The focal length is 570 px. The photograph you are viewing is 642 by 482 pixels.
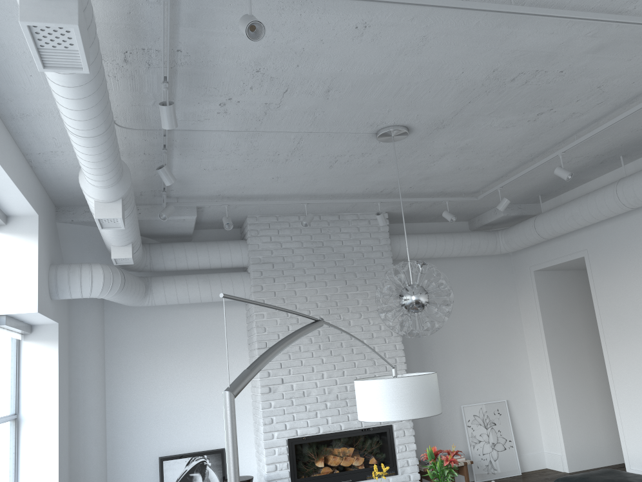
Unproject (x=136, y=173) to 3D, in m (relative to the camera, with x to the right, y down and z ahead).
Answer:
(-1.50, -0.55, 4.68)

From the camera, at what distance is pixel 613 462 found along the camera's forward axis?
275 inches

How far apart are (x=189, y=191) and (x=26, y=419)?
245 cm

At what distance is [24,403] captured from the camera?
5064mm

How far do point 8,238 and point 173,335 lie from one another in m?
2.32

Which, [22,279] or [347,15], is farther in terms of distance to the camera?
[22,279]

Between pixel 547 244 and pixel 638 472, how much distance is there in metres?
2.65

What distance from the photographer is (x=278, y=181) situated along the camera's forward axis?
5.25 meters

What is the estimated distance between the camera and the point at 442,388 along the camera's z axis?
23.1 feet

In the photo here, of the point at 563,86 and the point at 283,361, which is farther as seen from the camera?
the point at 283,361

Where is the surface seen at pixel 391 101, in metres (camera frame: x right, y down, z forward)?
(0.47, -0.93, 3.82)

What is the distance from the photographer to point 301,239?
6387 millimetres

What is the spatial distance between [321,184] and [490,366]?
3544 millimetres

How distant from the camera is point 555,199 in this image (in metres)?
6.83

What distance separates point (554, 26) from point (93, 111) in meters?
2.42

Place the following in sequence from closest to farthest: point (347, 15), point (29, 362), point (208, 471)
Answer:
point (347, 15), point (29, 362), point (208, 471)

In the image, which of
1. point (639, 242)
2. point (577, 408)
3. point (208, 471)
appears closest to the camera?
point (639, 242)

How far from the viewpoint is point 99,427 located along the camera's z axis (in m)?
5.85

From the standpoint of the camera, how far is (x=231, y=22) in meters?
2.78

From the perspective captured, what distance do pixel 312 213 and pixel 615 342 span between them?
11.6 feet

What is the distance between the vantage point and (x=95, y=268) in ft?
16.5

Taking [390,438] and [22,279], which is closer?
[22,279]

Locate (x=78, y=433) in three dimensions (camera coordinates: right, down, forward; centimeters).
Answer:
(-239, 190, 566)
